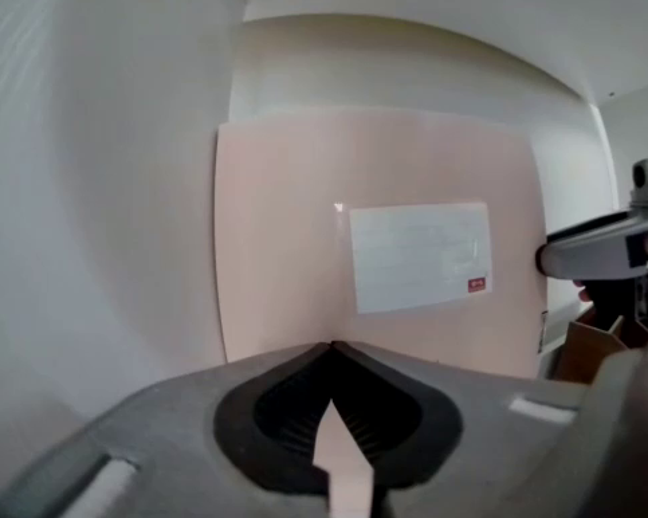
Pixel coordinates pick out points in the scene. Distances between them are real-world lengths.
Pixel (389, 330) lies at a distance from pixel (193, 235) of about 4.5 inches.
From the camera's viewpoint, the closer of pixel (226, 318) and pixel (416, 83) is pixel (226, 318).
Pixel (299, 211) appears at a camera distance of 4.1 inches.
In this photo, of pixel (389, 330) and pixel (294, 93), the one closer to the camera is pixel (389, 330).
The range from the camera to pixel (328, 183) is 4.0 inches.
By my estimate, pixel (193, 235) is 3.6 inches from the camera.
